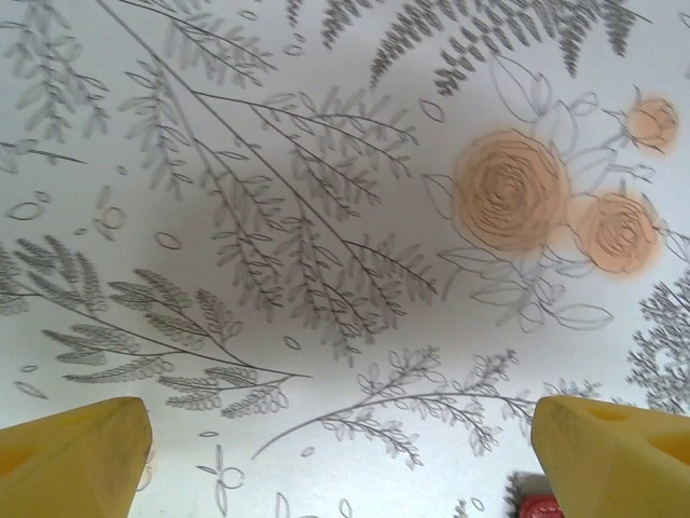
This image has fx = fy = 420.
Question: Camera-to-spot at pixel [102, 71] range?
Answer: Approximately 120 millimeters.

Question: Depth to the spot at pixel [118, 84], please.
Answer: It's about 121 millimeters away.

Question: I'd like to know the distance between the spot at pixel [281, 297] and the spot at pixel [118, 84].
Answer: Roughly 78 millimeters.

Question: Please tell me the depth of the spot at pixel [281, 297] as seen from the camera.
Answer: Looks like 127 millimeters.

Question: Could you work out the distance between the spot at pixel [207, 113] and the spot at pixel [187, 422]?
Answer: Around 92 millimeters.

